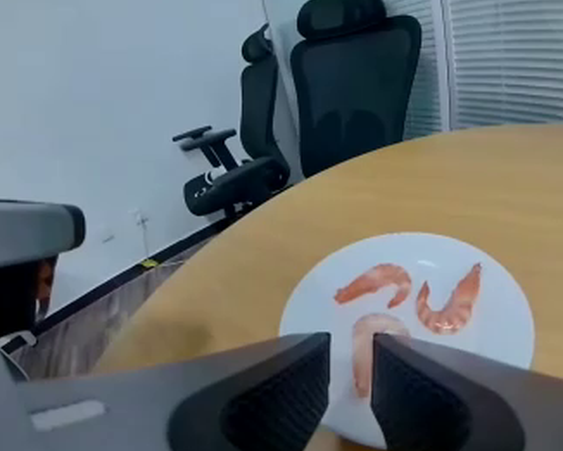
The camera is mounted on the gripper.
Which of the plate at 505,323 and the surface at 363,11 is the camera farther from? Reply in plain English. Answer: Of the plate at 505,323 and the surface at 363,11, the more distant from the viewpoint is the surface at 363,11.
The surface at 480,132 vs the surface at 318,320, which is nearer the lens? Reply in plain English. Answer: From the camera's viewpoint, the closer of the surface at 480,132 and the surface at 318,320 is the surface at 318,320.
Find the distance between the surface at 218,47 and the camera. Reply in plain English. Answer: The camera sees the surface at 218,47 at a depth of 139.2 cm.
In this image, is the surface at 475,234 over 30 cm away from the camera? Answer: nope
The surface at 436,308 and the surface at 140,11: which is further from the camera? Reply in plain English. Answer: Checking the surface at 436,308 against the surface at 140,11, the farther from the camera turns out to be the surface at 140,11.
